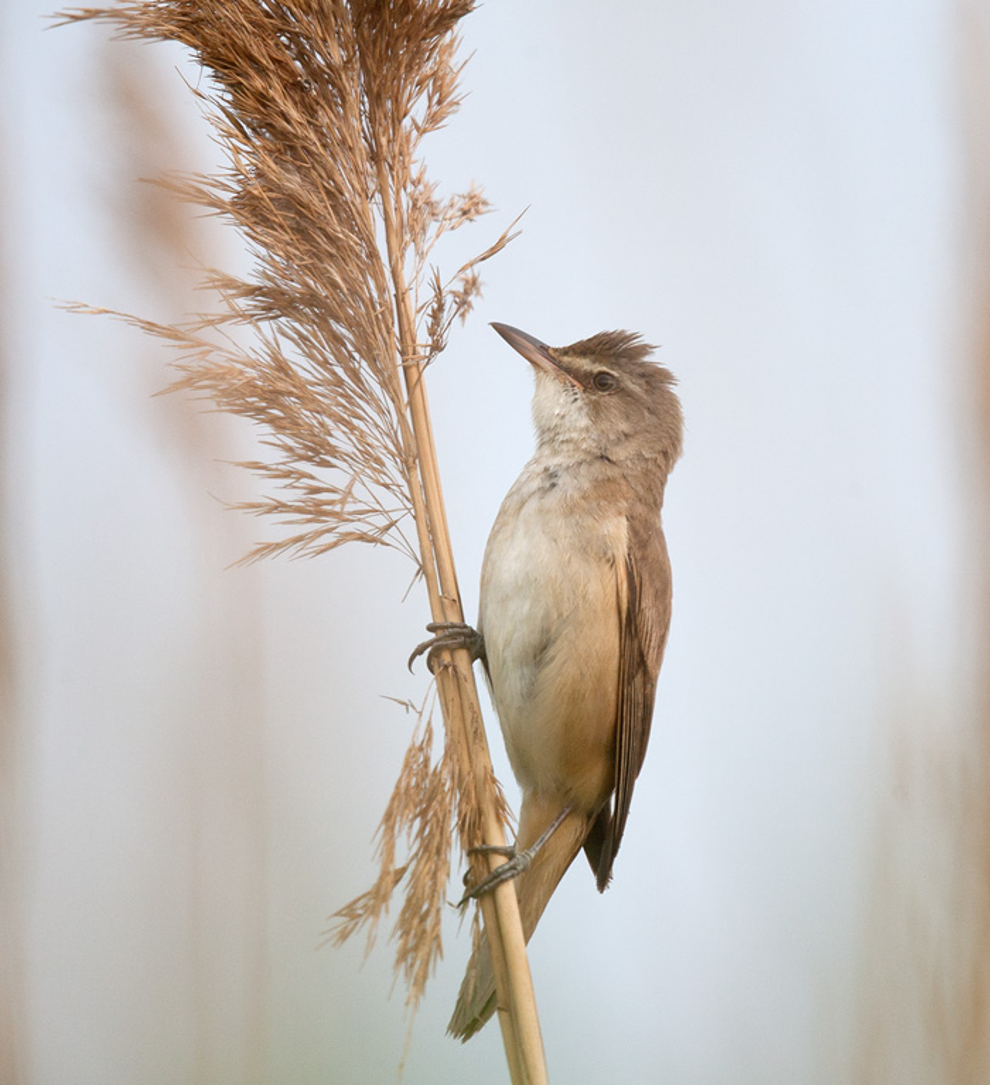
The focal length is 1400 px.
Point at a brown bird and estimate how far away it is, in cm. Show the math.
Pixel: (577, 613)
Opposite edges: (475, 1031), (611, 335)
Apparent span = √((611 − 475)² + (1031 − 335)²) = 709 px
Actual span ≈ 16.0 cm
Depth = focal length × actual span ÷ apparent span = 1400 × 16.0 ÷ 709 = 31.6 cm
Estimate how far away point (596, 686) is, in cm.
31.1
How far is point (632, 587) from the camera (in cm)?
31.4
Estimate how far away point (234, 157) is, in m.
0.24
